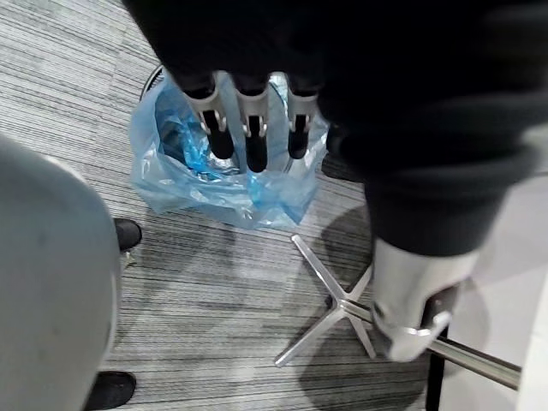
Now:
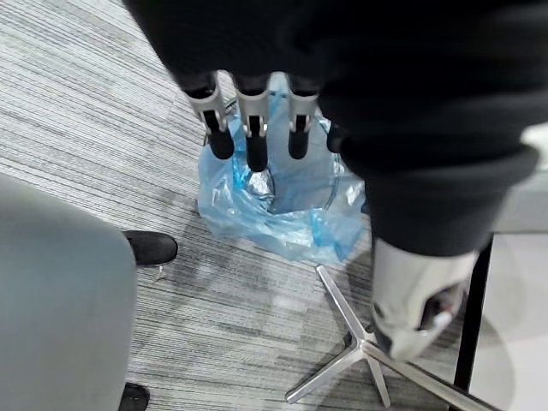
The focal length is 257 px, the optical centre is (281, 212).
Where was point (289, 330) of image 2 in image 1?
[271, 300]
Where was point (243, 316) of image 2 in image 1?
[222, 292]
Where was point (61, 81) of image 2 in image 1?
out of view
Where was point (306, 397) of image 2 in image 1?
[295, 359]
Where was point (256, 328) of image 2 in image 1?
[237, 302]
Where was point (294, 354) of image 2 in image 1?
[278, 321]
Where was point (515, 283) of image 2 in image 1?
hidden
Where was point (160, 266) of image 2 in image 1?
[127, 252]
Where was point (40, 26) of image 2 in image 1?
out of view
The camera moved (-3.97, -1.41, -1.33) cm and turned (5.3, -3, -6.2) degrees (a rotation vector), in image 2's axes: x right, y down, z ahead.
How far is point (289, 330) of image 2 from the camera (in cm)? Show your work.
Same point in image 1: (271, 300)
Lens distortion: small
Corrected for the turn = (271, 300) rotated by (-5.3, 3, 6.2) degrees = (273, 326)
Parallax in x = 273 − 289 = -16 px
Pixels from centre = 273 − 281 = -8 px
Depth = (focal length × move right − pixels from centre × move ahead) ÷ parallax = (257 × (-3.97) − (-8) × (-1.33)) ÷ (-16) = (-1020.29 − 10.64) ÷ (-16) = -1030.93 ÷ (-16) = 64.4 cm
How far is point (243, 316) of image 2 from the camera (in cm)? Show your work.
Same point in image 1: (222, 292)
Lens distortion: small
Corrected for the turn = (222, 292) rotated by (-5.3, 3, 6.2) degrees = (225, 311)
Parallax in x = 225 − 243 = -18 px
Pixels from centre = 225 − 281 = -56 px
Depth = (focal length × move right − pixels from centre × move ahead) ÷ parallax = (257 × (-3.97) − (-56) × (-1.33)) ÷ (-18) = (-1020.29 − 74.48) ÷ (-18) = -1094.77 ÷ (-18) = 60.8 cm
